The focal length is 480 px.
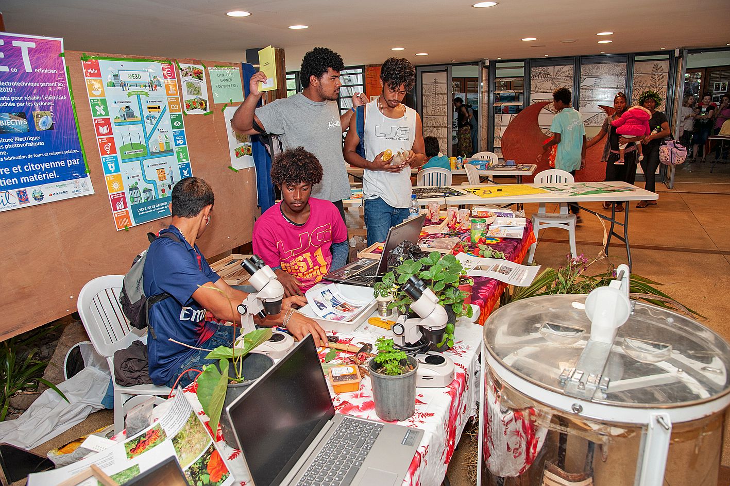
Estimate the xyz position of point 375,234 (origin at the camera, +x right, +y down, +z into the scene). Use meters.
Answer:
(0.07, -0.06, 3.36)

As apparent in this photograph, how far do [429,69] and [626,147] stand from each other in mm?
5167

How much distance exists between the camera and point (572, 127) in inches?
252

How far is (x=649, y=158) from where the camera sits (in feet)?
23.5

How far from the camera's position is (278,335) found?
5.66 ft

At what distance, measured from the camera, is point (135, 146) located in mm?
3045

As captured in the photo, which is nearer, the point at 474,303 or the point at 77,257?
the point at 474,303

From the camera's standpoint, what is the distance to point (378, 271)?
2164mm

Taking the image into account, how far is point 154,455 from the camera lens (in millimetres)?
1059

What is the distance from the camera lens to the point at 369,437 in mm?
1250

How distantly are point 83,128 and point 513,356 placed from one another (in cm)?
266

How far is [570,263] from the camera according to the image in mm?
2764

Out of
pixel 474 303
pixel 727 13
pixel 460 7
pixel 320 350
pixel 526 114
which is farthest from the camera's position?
pixel 526 114

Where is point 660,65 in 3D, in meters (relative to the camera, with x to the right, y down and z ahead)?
(5.78, -3.48, 9.38)

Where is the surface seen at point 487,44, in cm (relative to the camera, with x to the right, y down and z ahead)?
(190, -309, 745)

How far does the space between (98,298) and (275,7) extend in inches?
113

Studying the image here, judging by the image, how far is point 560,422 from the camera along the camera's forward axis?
1.10 metres

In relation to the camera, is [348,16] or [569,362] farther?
[348,16]

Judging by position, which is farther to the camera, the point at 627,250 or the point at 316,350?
the point at 627,250

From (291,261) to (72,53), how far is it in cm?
169

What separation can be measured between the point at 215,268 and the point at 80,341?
100 cm

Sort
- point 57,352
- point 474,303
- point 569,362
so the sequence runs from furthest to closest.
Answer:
point 57,352
point 474,303
point 569,362

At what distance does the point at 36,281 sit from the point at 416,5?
3.59m
